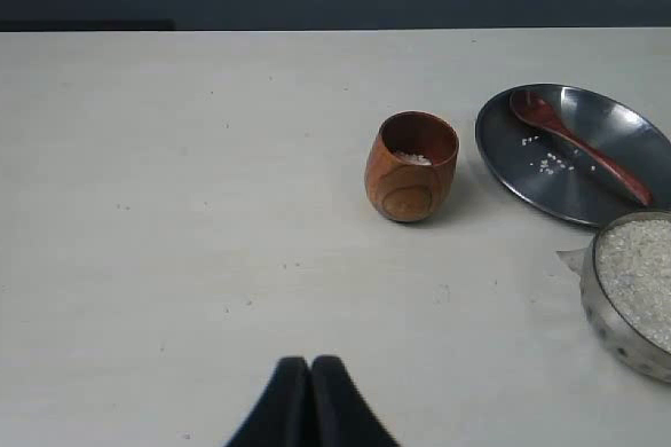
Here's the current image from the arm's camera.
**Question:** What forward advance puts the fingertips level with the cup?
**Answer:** 344 mm

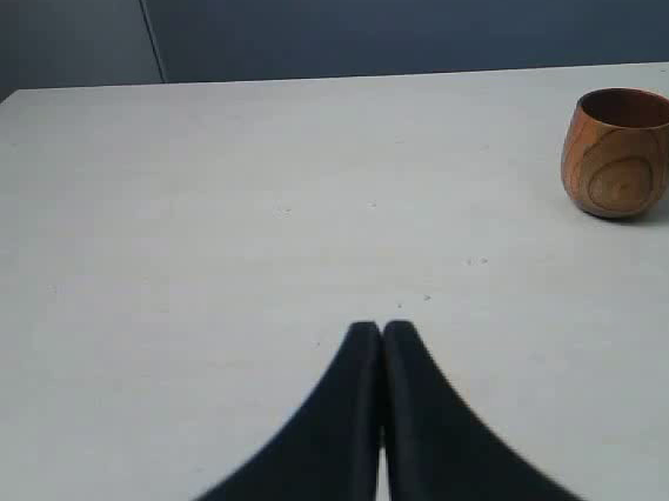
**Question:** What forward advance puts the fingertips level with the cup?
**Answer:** 273 mm

